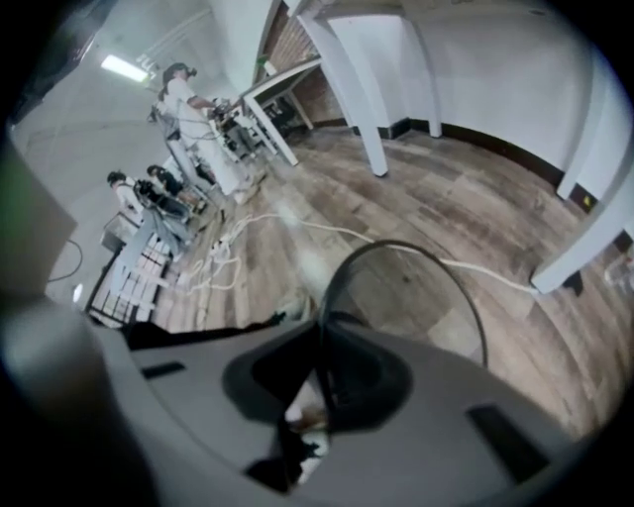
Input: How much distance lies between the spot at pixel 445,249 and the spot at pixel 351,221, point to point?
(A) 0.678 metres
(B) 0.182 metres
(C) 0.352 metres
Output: C
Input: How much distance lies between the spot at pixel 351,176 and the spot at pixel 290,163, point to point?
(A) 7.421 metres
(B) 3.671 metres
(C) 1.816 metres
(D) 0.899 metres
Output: D
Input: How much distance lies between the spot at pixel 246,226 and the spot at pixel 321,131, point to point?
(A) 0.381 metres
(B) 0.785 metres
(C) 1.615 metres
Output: C
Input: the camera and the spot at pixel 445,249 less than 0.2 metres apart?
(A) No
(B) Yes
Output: A
